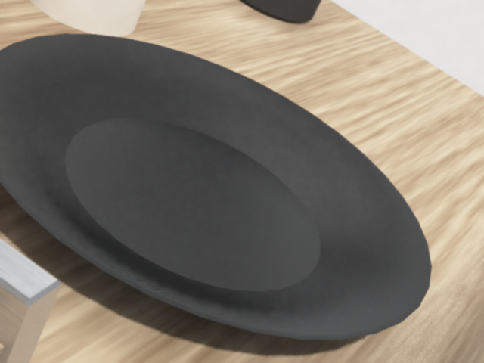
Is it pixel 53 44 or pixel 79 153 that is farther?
pixel 53 44

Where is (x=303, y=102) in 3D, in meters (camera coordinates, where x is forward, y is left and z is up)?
(0.580, -0.040, 0.052)

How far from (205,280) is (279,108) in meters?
0.16

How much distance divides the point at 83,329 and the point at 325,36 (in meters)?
0.45

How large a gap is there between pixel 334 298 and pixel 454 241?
0.478 feet

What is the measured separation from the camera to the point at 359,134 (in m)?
0.57

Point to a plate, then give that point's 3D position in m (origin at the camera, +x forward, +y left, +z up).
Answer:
[206,189], at (0.428, 0.017, -0.004)

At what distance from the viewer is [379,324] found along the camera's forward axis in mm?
357

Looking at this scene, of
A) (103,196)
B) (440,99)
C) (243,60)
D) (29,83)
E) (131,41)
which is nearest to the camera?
(103,196)

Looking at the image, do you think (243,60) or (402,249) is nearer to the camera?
(402,249)

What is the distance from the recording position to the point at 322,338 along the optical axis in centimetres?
33.2

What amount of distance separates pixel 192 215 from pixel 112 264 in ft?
0.28

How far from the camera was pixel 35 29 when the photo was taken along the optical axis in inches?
19.83

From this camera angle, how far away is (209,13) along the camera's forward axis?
64.4 centimetres

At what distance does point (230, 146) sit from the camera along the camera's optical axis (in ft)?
1.56

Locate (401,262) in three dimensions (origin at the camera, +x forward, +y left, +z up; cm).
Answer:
(41.7, -7.5, -3.8)

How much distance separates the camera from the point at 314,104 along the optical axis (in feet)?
1.92

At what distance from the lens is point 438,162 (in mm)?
592
